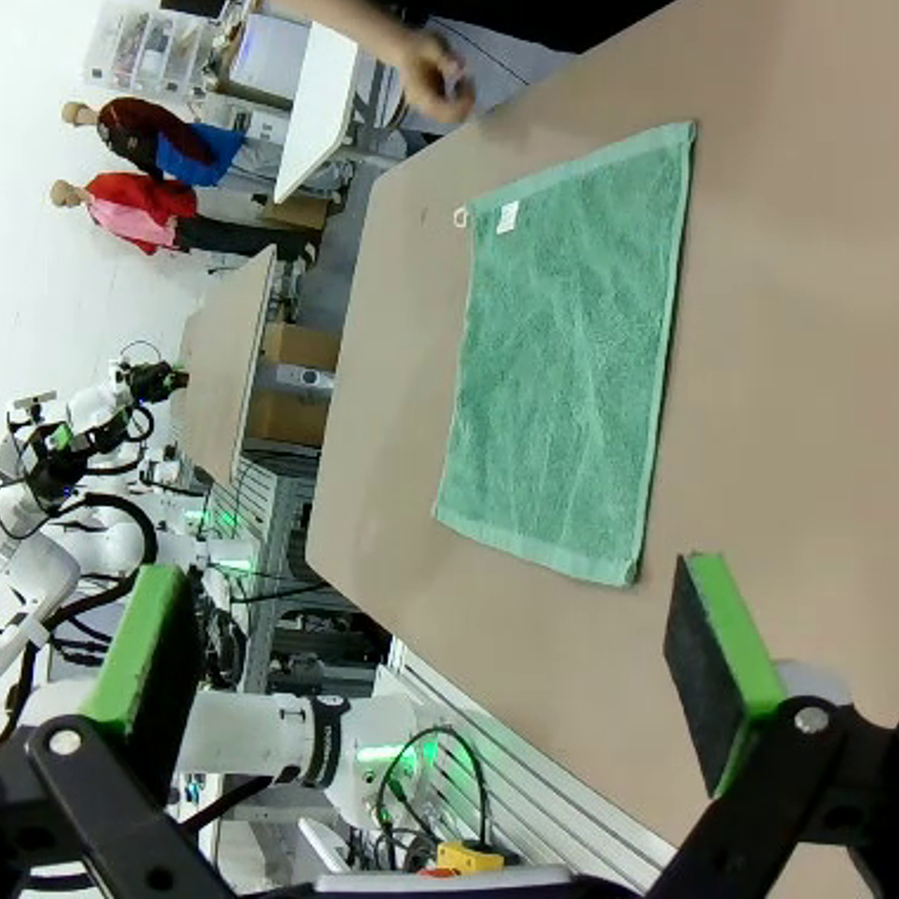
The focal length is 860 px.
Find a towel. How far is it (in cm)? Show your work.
Location: (571, 356)
Edge pixels: (530, 562), (582, 159)
Size in pixels = sqrt((582 - 530)**2 + (562 - 159)**2) = 406 px
Actual size ~ 34.8 cm
Distance = focal length * actual size / size in pixels = 860 * 34.8 / 406 = 73.7 cm
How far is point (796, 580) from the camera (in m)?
0.424
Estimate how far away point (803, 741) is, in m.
0.095
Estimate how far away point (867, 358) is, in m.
0.413
